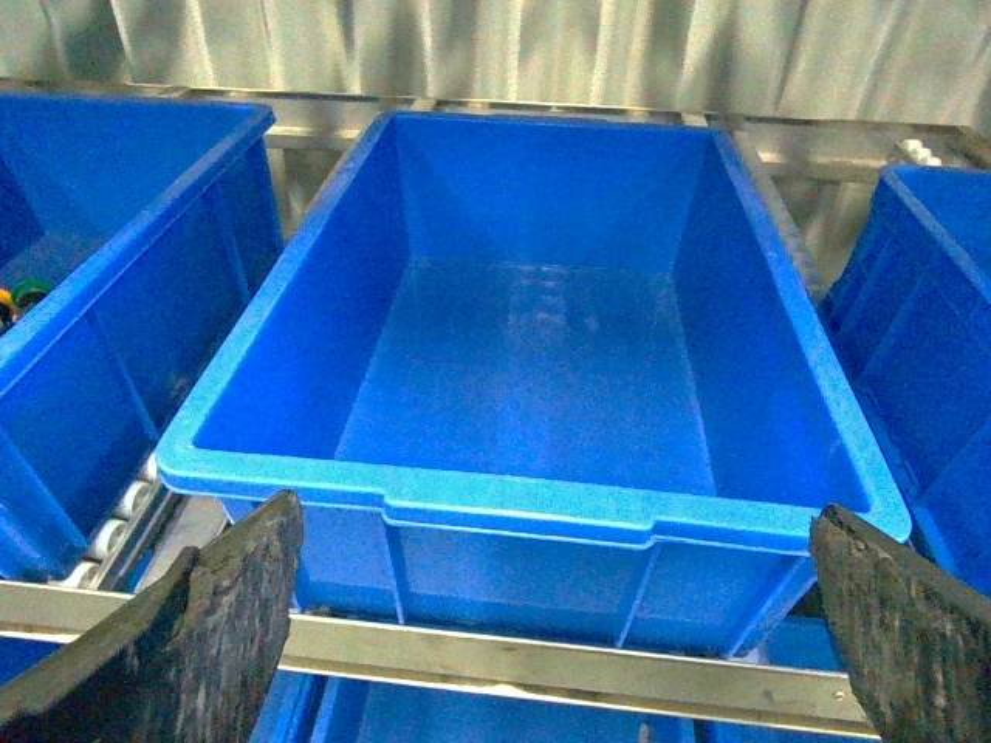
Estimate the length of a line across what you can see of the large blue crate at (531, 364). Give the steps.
True size ≈ 34.2 cm
Edge pixels: (226, 346), (856, 405)
Size in the image = √((856 - 226)² + (405 - 346)²) = 633 px
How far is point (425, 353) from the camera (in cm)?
61.6
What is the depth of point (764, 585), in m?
0.312
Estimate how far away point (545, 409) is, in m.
0.559
